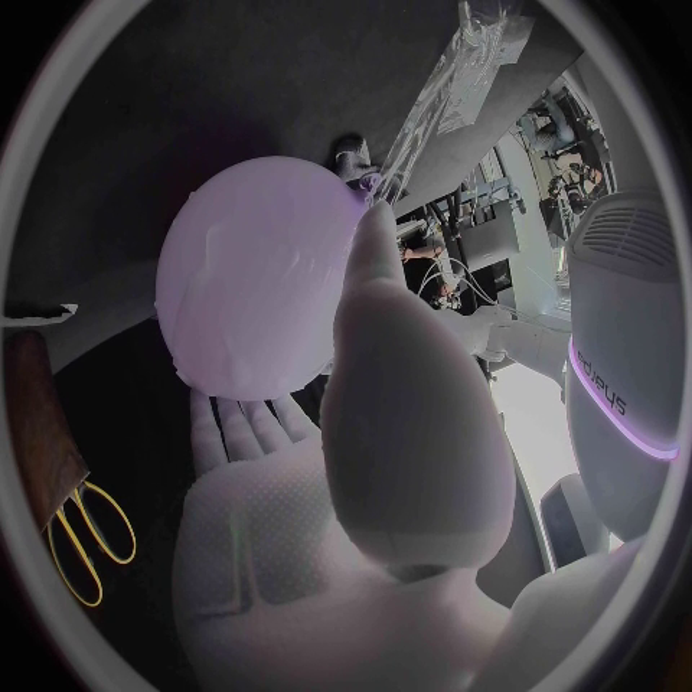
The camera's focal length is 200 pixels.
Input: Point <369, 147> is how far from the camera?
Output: Depth: 168 millimetres.
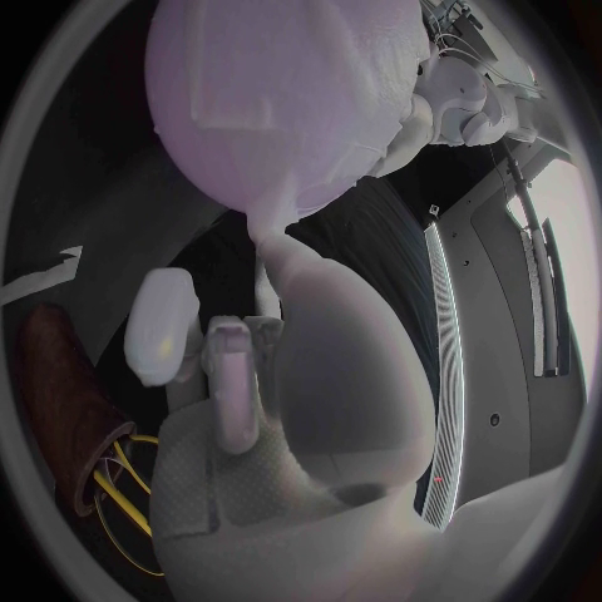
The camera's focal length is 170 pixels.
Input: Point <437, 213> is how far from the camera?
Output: Depth: 1983 millimetres.
